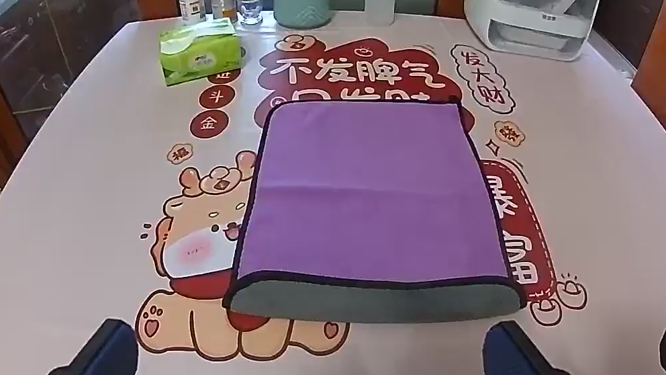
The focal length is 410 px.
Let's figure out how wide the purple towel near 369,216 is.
The width of the purple towel near 369,216 is 30 centimeters.
